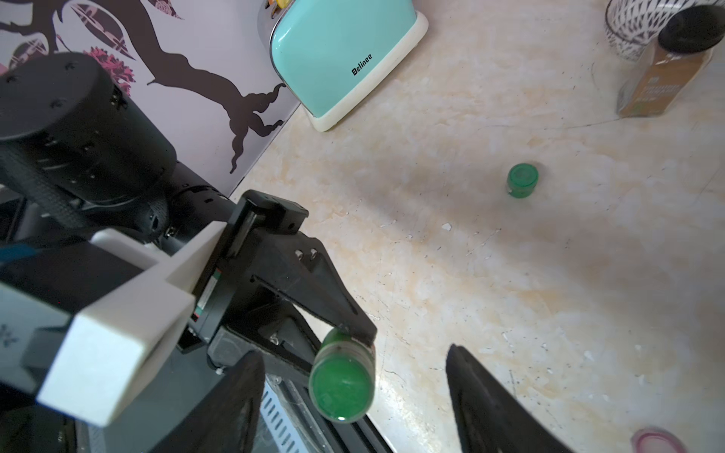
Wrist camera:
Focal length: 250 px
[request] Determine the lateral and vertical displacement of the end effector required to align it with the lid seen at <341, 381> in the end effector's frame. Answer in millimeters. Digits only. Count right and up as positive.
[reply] -7, -32
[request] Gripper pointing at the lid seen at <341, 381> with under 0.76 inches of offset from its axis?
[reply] No.
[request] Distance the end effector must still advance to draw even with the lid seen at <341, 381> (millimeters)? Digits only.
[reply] 14
